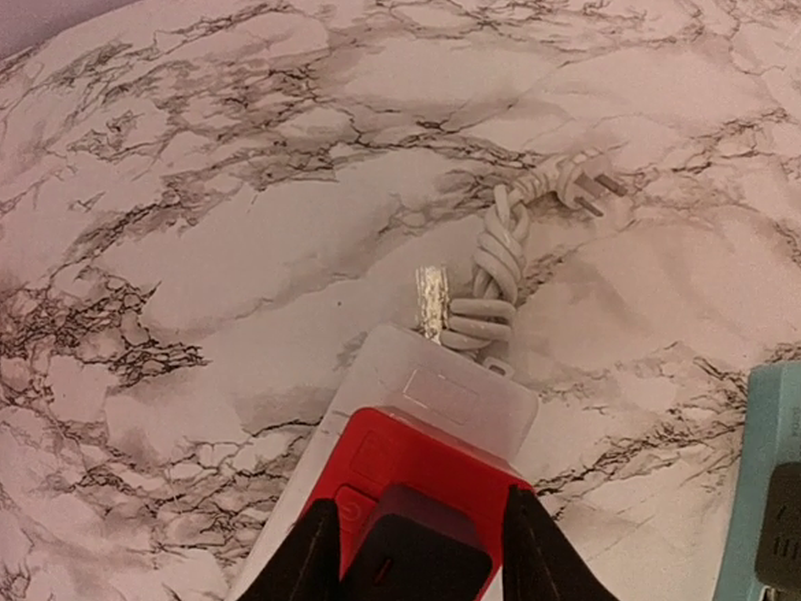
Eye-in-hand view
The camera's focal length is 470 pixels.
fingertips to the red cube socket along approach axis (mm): 31
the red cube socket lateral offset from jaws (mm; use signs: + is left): 8
